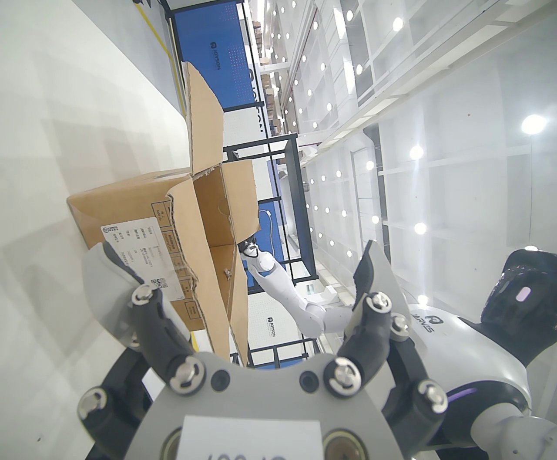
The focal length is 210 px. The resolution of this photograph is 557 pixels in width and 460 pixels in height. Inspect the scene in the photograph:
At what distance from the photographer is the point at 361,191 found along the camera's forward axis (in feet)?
18.43

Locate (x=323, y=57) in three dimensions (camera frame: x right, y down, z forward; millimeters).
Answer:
(1486, -4592, 5225)

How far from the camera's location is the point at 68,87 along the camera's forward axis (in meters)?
0.26

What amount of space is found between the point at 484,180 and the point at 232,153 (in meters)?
4.38

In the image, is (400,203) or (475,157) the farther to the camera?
(400,203)

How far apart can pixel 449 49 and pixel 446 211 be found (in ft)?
8.83

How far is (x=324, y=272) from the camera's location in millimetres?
7202

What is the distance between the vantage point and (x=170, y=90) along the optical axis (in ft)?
8.28

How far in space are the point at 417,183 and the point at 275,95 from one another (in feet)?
16.11

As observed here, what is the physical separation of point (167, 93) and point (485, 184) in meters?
4.96

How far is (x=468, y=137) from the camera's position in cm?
326.2

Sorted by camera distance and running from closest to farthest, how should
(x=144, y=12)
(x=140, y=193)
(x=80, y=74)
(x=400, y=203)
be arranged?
(x=140, y=193) → (x=80, y=74) → (x=144, y=12) → (x=400, y=203)

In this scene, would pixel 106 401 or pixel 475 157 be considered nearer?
pixel 106 401

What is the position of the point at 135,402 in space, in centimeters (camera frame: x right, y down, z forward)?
(-4.8, 6.2, 7.2)

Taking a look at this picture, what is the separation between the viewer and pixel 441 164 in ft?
12.25

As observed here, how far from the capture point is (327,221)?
7.08 m

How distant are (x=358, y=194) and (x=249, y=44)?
4335 millimetres

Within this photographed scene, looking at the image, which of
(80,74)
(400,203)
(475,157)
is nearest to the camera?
(80,74)

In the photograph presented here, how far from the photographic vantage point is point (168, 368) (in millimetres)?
66

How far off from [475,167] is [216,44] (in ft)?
14.88

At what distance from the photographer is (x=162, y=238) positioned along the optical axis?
25.8 cm

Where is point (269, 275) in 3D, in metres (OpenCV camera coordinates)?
(0.012, 0.154, 0.771)

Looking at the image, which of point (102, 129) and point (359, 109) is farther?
point (359, 109)
